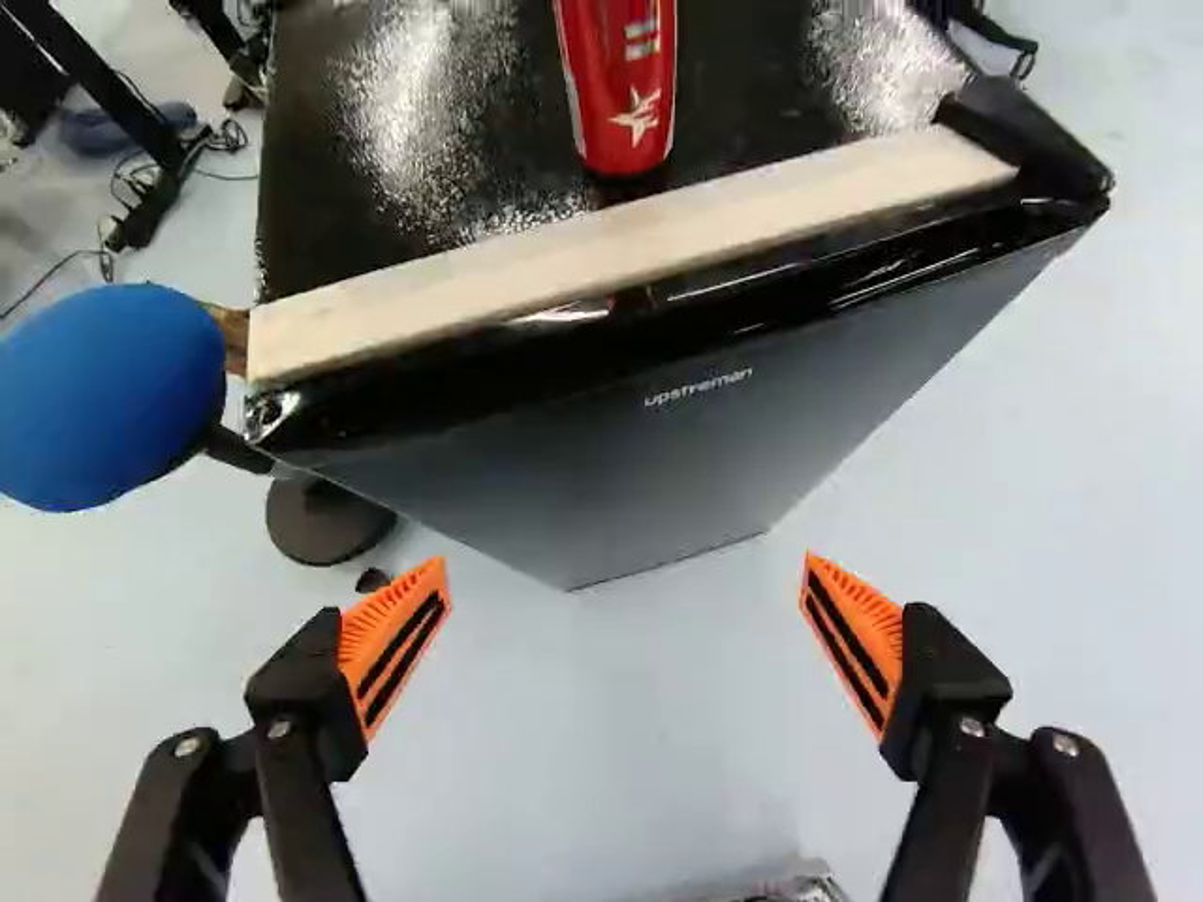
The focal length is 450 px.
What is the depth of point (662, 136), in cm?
24.8
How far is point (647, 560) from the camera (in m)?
0.861
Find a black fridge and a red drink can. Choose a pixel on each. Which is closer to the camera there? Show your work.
Black fridge: at (583, 451), depth ≈ 32.9 cm
Red drink can: at (619, 93), depth ≈ 22.0 cm
Depths: 22.0 < 32.9
Closer: red drink can
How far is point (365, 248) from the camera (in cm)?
25.5
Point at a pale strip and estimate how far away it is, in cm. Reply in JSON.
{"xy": [641, 245], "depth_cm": 24.2}
